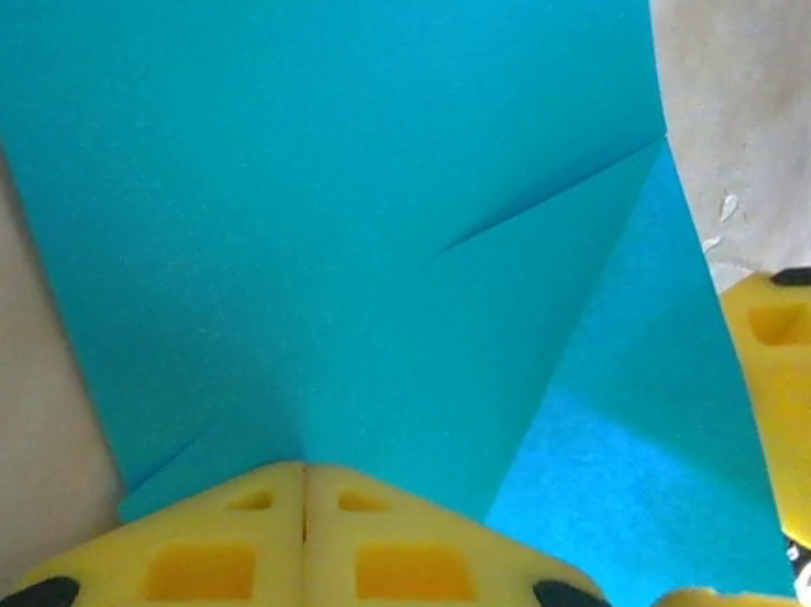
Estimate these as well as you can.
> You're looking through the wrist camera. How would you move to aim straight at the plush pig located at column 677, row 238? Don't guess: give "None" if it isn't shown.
None
